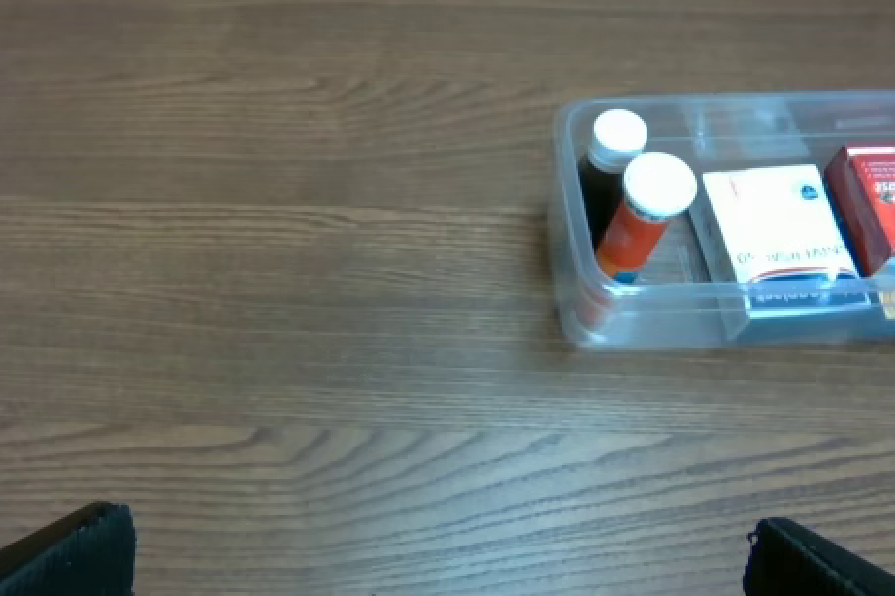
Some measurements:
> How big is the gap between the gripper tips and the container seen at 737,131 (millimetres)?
Approximately 388 millimetres.
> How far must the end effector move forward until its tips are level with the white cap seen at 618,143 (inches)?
About 11.0 inches along the axis.
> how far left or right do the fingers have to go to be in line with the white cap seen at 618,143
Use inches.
Estimate: 3.8 inches right.
